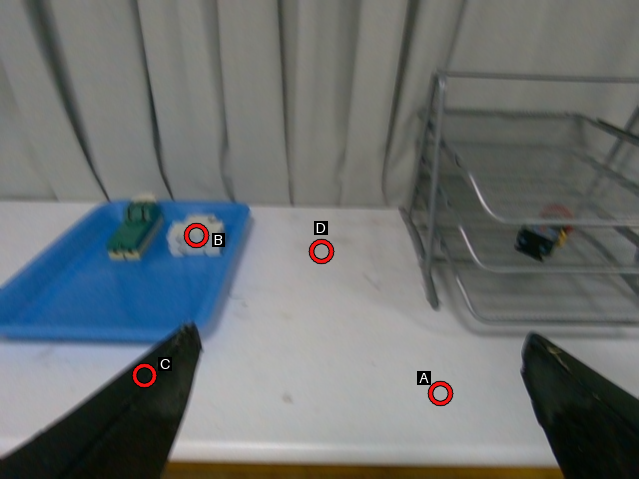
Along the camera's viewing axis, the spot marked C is eight centimetres out.
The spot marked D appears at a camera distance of sixty-three centimetres.
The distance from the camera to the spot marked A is forty centimetres.
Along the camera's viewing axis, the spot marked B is fifty-nine centimetres out.
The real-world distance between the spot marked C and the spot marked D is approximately fifty-five centimetres.
